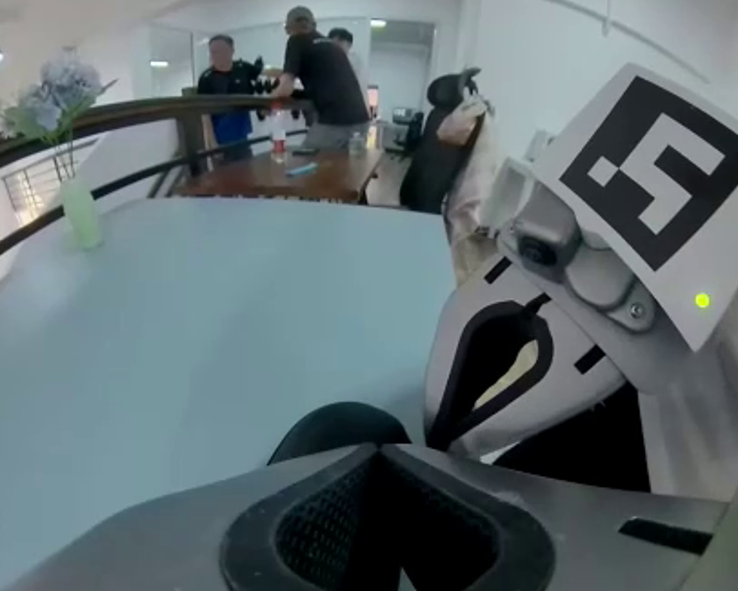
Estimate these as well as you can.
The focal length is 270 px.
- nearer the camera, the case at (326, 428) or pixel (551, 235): Pixel (551, 235).
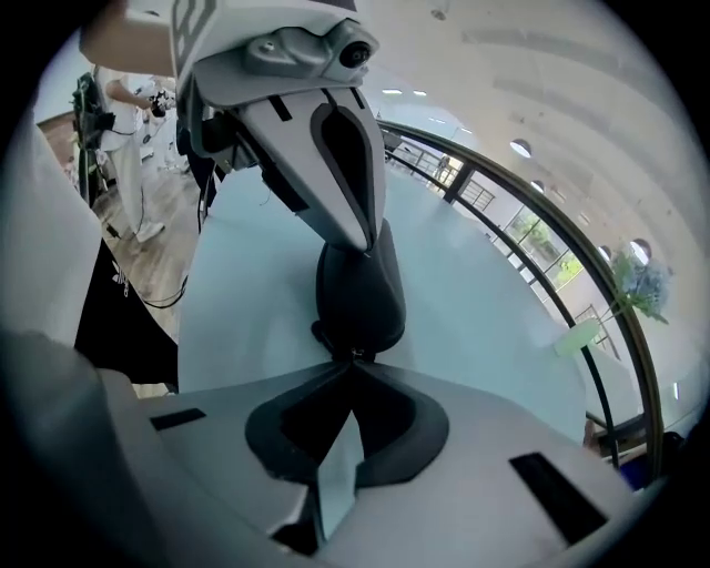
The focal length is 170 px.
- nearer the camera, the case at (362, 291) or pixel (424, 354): The case at (362, 291).
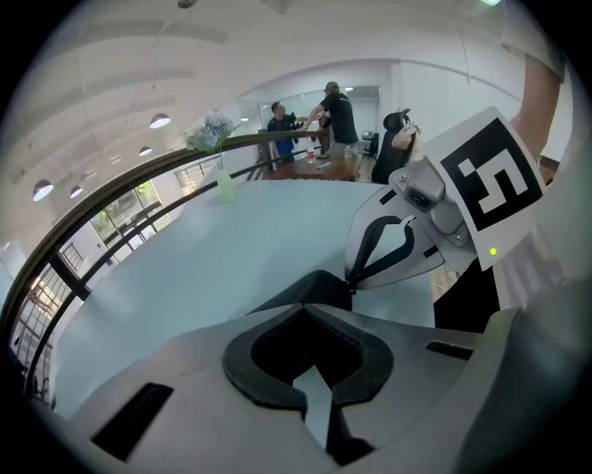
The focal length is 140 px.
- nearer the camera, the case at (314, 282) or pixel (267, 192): The case at (314, 282).
